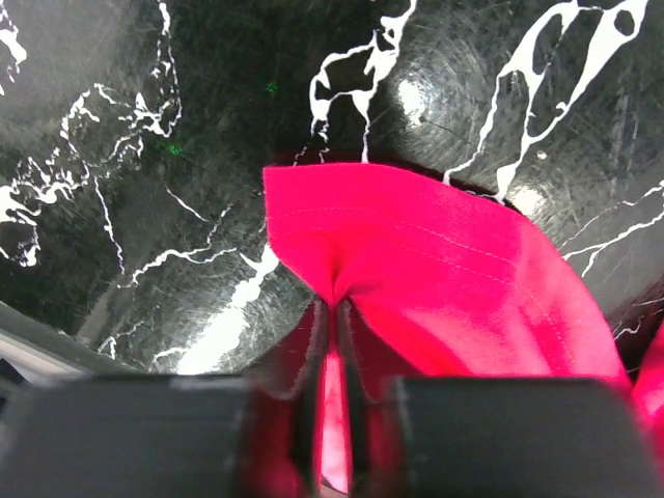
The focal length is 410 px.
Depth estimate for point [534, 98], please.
0.115 m
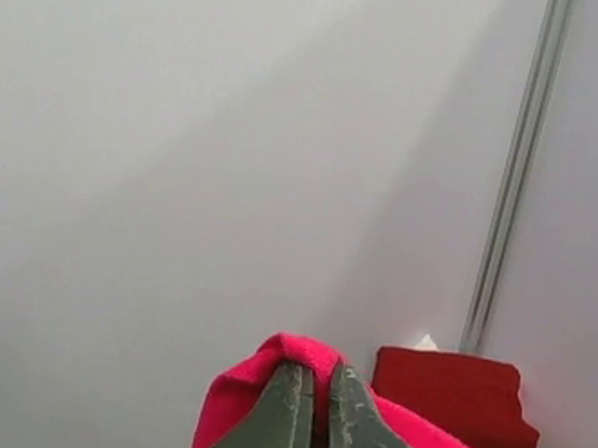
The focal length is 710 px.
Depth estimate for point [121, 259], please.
0.832 m
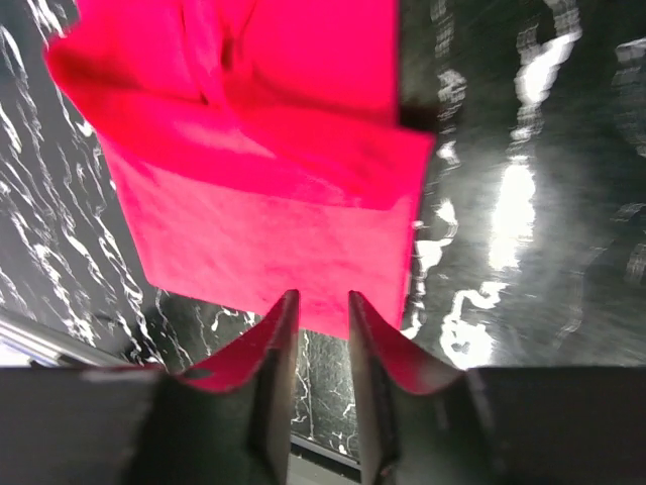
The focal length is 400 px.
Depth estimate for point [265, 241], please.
0.269 m
